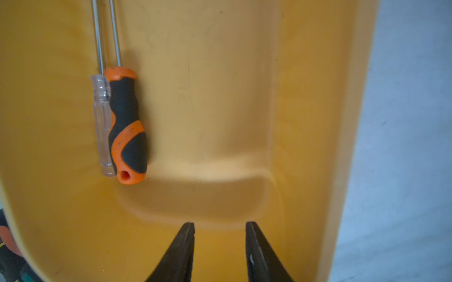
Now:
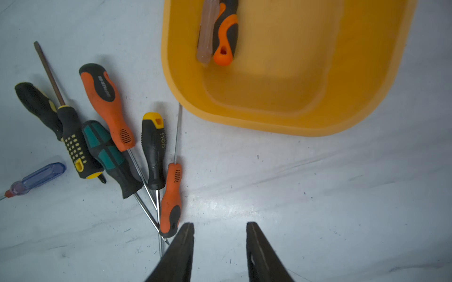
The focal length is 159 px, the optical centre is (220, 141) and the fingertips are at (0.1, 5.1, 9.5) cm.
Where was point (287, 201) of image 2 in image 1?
out of view
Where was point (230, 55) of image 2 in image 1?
[137, 175]
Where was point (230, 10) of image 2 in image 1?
[122, 123]
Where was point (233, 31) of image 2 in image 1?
[135, 145]
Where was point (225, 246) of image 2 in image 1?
out of view
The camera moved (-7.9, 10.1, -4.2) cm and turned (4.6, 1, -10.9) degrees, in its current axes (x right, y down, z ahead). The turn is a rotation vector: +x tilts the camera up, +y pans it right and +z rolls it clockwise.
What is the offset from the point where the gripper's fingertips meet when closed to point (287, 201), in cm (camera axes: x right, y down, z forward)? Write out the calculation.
Same point in image 1: out of view, so can't triangulate
Depth ~ 18.5 cm
Right of the camera ~ 7.8 cm
Down from the camera ~ 6.6 cm
From the fingertips = (right, down, depth) - fingertips = (7.8, 6.6, 18.5) - (0.1, 5.1, 9.5) = (7.7, 1.5, 9.0) cm
Between the fingers? no
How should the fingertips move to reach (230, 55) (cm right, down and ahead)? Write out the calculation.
Same point in image 1: (137, 175)
Lens distortion: small
Corrected for the turn = (137, 175) rotated by (-4.6, -1, 10.9) degrees = (126, 172)
Parallax in y = 172 - 55 = 117 px
Pixels from centre = 172 - 141 = 31 px
Depth = (focal length * move down - pixels from centre * move ahead) / parallax = (159 * 10.1 - 31 * (-4.2)) / 117 = (1605.9 - (-130.2)) / 117 = 1736.1 / 117 = 14.8 cm
Right of the camera ~ 1.0 cm
Down from the camera ~ -7.5 cm
From the fingertips = (right, down, depth) - fingertips = (1.0, -7.5, 14.8) - (0.1, 5.1, 9.5) = (0.9, -12.6, 5.3) cm
Between the fingers? no
